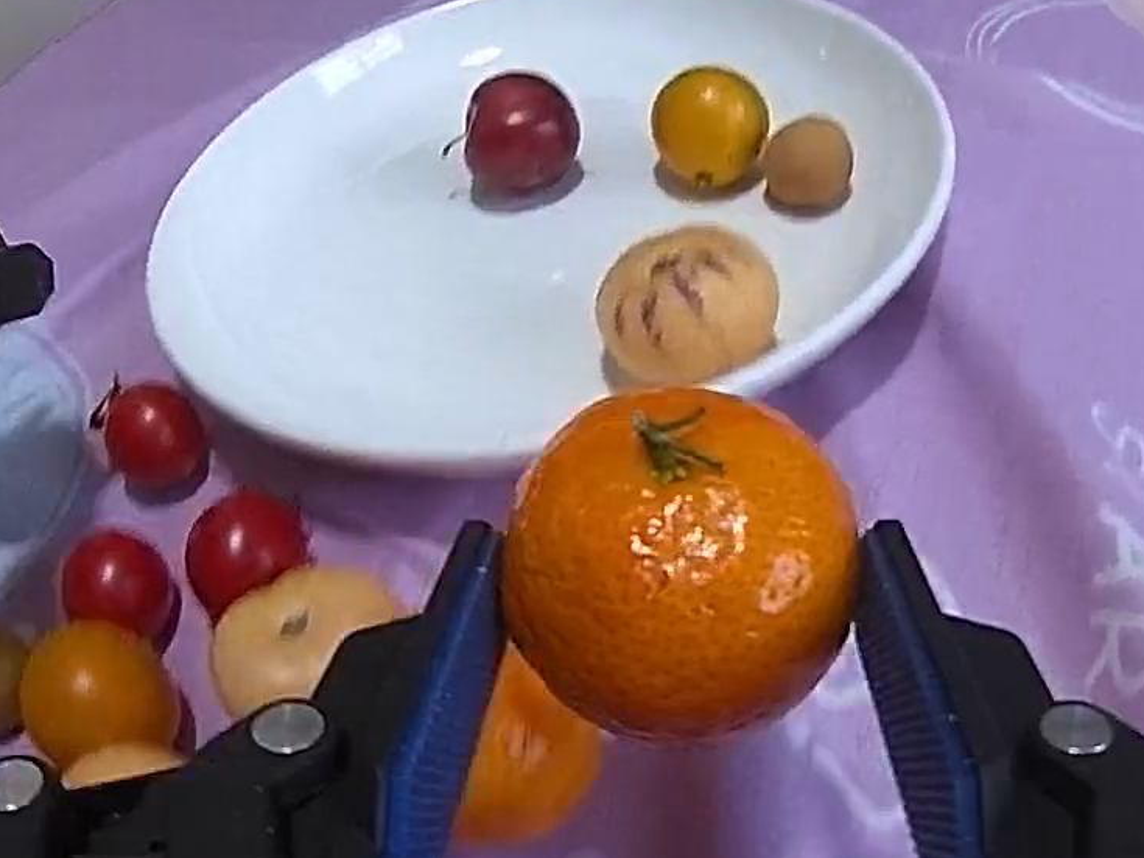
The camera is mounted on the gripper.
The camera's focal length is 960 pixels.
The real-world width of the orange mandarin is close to 4.3 centimeters.
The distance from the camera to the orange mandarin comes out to 10.2 centimeters.
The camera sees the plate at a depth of 28.5 centimeters.
